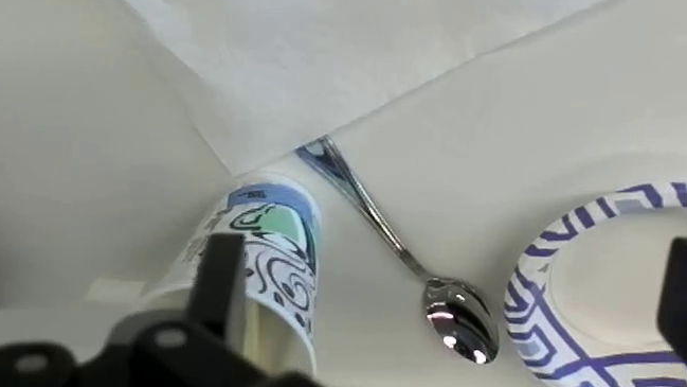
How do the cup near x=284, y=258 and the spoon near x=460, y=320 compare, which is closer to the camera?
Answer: cup
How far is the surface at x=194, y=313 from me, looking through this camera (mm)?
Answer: 125
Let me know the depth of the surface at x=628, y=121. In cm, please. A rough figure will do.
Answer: 38
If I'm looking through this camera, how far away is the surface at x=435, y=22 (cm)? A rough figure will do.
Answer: 36
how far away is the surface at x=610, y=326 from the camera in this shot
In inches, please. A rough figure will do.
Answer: 18
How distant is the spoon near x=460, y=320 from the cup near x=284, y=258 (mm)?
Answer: 128
